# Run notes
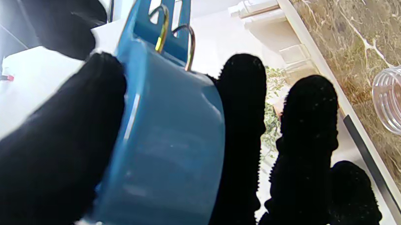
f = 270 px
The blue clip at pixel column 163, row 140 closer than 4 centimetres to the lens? nope
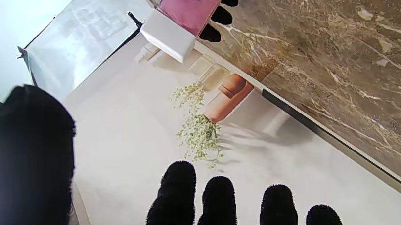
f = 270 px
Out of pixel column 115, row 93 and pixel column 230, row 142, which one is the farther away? pixel column 115, row 93
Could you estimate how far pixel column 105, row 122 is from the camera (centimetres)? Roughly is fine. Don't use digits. one hundred three centimetres
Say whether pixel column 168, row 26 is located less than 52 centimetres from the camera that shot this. yep
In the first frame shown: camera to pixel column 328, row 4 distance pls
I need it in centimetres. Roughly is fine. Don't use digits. fifty-six centimetres
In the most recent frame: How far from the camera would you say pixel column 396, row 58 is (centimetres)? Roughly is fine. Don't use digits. twenty-five centimetres
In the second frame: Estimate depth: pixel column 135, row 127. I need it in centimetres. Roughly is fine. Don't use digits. ninety-four centimetres
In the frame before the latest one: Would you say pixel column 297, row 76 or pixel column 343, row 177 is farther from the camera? pixel column 297, row 76
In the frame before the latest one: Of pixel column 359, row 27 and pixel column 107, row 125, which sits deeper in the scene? pixel column 359, row 27
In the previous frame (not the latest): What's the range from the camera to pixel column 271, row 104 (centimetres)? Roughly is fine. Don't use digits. seventy-seven centimetres
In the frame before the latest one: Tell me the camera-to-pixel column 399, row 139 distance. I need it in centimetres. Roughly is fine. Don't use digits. forty-three centimetres
